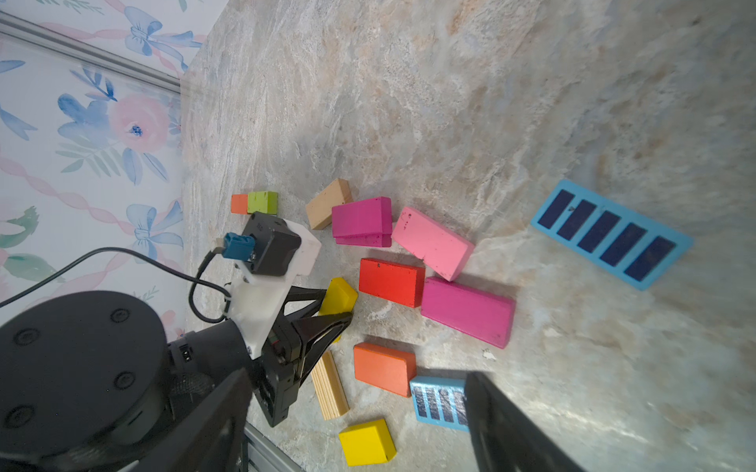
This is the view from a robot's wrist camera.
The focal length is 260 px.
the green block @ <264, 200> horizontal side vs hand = Left
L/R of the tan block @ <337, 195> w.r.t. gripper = Left
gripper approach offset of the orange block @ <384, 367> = 0.10m
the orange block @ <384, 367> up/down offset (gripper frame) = 0.11m down
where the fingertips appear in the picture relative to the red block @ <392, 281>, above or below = Below
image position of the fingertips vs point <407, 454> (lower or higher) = Higher
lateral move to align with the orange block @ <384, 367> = 0.02m right
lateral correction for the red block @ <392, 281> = Right
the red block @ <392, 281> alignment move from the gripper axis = 0.02m right, then 0.05m down
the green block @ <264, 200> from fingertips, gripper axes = 0.14m left, then 0.04m down, then 0.29m forward
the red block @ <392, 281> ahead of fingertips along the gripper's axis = 0.13m
